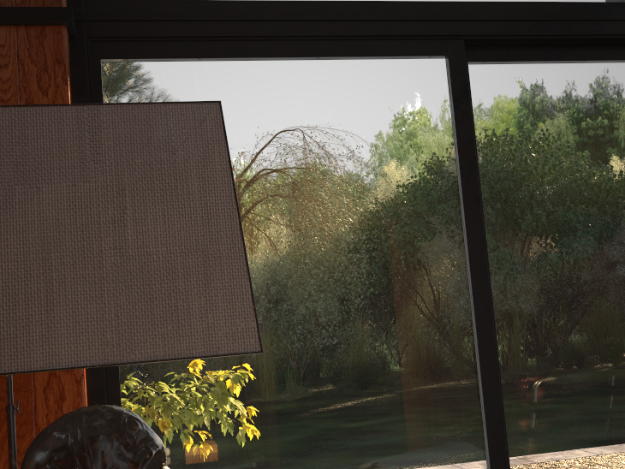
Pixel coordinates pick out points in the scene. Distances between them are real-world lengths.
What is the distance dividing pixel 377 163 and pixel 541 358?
2.44 ft

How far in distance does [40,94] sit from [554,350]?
5.19 ft

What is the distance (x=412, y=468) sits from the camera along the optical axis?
2043 millimetres

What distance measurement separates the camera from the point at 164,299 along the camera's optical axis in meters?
0.77

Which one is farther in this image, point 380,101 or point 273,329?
point 380,101

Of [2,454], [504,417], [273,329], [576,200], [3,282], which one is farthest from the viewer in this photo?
[576,200]

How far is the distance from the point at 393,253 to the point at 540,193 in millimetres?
517

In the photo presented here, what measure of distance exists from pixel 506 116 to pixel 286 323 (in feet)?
3.01

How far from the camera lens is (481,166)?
2.26 m

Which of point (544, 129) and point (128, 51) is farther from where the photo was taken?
point (544, 129)

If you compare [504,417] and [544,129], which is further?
[544,129]

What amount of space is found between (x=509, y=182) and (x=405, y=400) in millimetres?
720

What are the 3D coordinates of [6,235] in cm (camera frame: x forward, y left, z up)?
(75, 31, 0)

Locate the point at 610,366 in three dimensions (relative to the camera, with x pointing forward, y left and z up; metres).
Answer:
(2.26, -0.88, -0.39)

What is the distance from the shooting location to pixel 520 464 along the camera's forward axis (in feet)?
7.08

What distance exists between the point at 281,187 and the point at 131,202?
1.30 m

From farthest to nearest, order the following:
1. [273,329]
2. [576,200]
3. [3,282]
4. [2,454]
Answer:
[576,200] > [273,329] > [2,454] > [3,282]

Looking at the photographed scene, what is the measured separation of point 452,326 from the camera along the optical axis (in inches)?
83.6

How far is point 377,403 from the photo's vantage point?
2.05 m

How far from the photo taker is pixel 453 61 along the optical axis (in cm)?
223

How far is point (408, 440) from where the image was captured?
6.73 feet

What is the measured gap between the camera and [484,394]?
83.1 inches

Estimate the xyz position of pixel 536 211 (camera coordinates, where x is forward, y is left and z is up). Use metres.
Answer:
(2.28, -0.66, 0.07)
